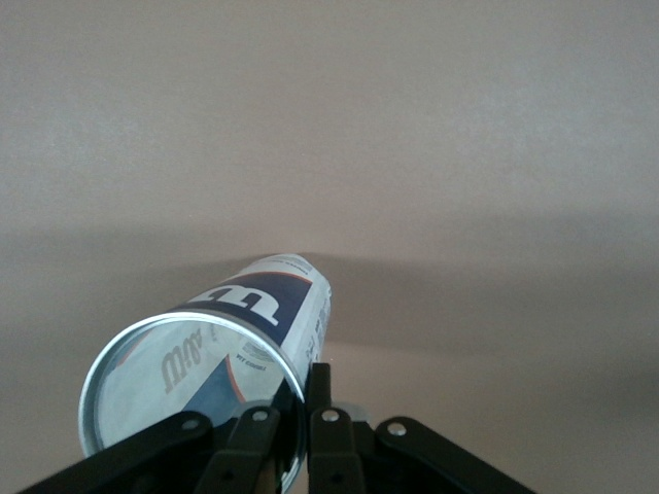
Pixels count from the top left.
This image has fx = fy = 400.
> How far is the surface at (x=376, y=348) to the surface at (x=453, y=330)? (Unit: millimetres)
about 68 mm
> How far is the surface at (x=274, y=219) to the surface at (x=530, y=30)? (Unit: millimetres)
about 248 mm
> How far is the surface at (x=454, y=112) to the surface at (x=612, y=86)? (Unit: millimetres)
about 126 mm
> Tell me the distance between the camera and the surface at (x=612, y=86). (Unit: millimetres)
about 313 mm
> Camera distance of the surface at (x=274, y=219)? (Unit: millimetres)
about 326 mm
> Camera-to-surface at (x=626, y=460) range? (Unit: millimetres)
about 367 mm
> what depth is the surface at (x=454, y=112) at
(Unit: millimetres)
about 314 mm
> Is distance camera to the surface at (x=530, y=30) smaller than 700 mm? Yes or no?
yes
